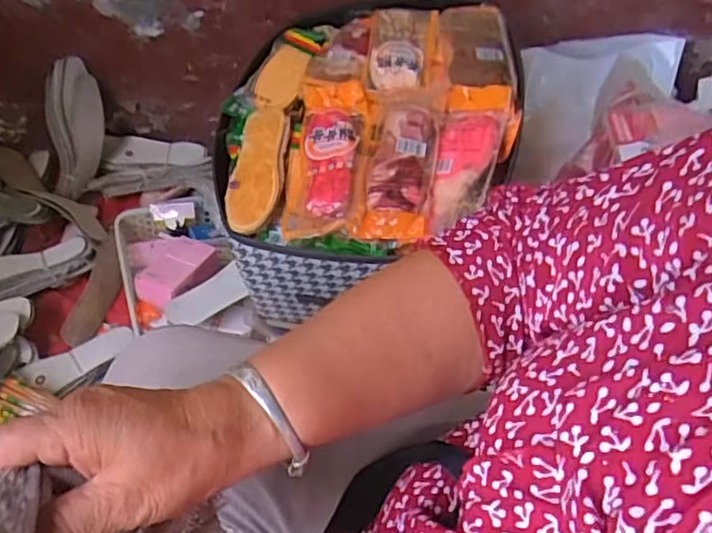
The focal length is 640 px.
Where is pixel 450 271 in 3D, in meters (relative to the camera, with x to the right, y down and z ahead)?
(0.048, 0.003, 0.351)

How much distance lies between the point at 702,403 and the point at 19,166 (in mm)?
1250

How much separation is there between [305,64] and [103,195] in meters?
0.482

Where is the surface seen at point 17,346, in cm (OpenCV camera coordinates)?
(-50.7, 11.9, 89.7)

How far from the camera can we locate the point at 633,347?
9.75 inches

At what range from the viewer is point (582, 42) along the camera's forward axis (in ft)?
3.653

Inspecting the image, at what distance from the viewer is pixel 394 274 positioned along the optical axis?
35.3cm

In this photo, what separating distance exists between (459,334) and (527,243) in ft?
0.199

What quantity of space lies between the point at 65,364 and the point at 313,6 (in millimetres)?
707

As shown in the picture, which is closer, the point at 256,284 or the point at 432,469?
the point at 432,469

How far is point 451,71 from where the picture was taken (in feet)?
2.666

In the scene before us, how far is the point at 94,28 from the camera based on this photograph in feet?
3.433

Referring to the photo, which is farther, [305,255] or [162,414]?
[305,255]

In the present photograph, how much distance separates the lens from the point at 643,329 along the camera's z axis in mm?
247

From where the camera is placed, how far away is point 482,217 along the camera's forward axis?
37.7 cm

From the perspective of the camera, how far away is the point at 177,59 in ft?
3.657

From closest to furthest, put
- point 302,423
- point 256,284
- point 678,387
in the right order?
point 678,387, point 302,423, point 256,284

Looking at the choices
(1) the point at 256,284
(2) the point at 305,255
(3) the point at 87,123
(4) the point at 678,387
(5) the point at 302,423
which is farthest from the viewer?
(3) the point at 87,123

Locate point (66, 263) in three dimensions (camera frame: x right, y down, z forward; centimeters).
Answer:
(-47.0, -0.5, 98.4)

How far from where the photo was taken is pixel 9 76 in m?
1.091

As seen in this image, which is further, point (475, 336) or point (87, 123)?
point (87, 123)

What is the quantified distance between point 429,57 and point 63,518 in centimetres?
73.2

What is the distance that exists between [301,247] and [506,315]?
0.377 m
